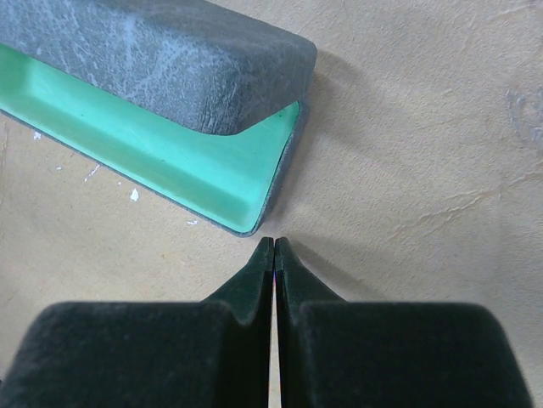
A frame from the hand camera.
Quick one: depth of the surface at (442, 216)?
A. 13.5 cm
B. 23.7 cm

A.

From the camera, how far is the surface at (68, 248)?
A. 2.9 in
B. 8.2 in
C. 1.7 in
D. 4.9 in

B.

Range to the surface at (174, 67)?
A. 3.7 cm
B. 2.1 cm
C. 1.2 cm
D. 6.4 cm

D.

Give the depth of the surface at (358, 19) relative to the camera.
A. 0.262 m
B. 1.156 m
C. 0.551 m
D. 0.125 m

D.

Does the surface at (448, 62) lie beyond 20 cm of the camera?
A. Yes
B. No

B.

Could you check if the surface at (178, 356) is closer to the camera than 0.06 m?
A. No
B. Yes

B.

